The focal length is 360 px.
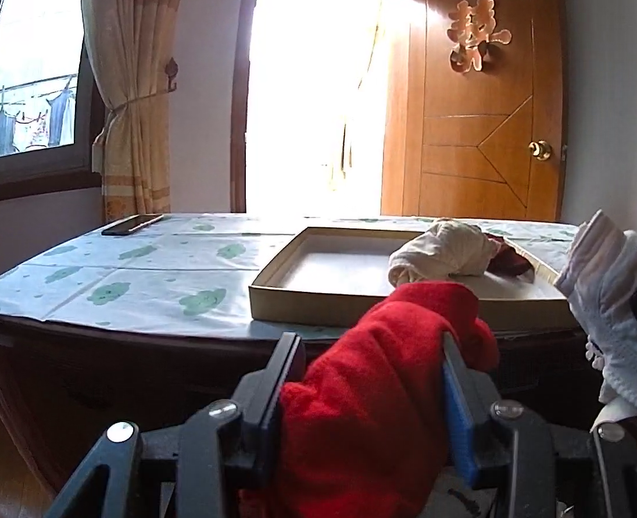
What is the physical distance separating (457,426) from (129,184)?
119.2 centimetres

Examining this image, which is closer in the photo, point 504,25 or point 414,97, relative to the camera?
point 504,25

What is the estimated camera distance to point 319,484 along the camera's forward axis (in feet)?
0.225

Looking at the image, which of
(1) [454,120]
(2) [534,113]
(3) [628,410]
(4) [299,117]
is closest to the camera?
(3) [628,410]

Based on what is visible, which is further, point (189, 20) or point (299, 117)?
point (299, 117)

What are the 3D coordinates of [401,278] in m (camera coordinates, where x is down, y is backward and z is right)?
(0.019, -0.336, 0.080)

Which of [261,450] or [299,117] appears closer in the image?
[261,450]

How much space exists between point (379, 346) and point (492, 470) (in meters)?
0.051

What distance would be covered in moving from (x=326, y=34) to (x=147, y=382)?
3.176 metres

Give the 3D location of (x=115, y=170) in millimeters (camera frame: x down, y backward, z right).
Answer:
(-279, -996, -667)

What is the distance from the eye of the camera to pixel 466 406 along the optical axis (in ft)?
0.244

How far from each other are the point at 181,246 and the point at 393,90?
4.654 ft

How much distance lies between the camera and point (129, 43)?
911 mm

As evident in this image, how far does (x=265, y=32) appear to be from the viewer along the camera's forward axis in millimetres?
2466

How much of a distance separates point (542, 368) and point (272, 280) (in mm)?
271

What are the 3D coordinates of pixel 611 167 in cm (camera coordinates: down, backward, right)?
(-27.3, -76.2, 85.5)

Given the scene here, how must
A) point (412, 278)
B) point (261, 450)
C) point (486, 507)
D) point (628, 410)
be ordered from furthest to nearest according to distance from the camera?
point (412, 278) > point (486, 507) > point (628, 410) > point (261, 450)

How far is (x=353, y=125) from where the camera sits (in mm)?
3012

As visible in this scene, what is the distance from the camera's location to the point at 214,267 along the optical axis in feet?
1.407

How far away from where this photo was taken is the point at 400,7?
4.599 feet

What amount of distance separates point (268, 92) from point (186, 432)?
297.8cm

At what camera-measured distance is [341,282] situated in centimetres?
38.2

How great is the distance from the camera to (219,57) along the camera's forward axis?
1131 millimetres
